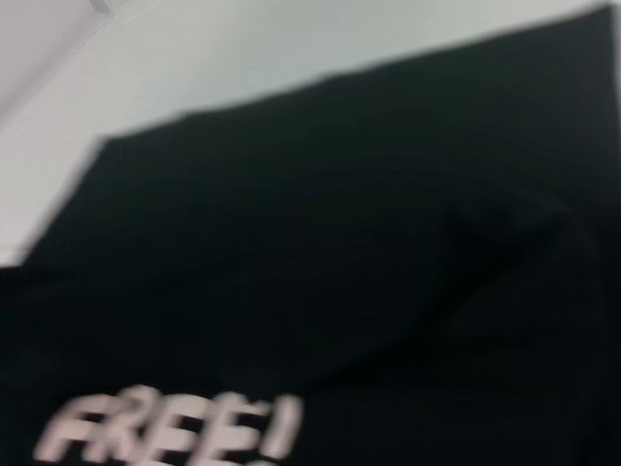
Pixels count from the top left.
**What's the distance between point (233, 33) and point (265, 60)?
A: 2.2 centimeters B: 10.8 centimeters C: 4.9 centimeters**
B: 10.8 centimeters

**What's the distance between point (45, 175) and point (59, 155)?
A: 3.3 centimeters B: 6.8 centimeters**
A: 3.3 centimeters

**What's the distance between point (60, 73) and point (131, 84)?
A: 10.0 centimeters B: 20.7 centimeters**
B: 20.7 centimeters

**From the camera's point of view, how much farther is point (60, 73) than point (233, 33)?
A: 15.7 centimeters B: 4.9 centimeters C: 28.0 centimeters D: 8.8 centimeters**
A: 15.7 centimeters

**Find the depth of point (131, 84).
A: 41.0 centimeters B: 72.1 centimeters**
B: 72.1 centimeters

